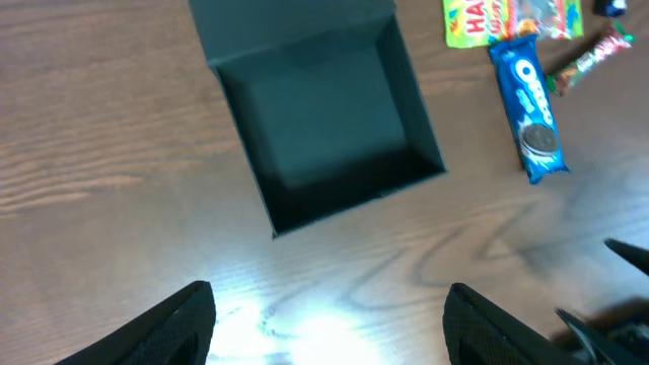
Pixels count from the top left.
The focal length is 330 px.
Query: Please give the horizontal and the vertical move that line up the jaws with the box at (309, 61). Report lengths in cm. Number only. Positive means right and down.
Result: -2.1, -2.9
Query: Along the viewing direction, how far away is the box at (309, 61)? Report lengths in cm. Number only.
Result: 39.7
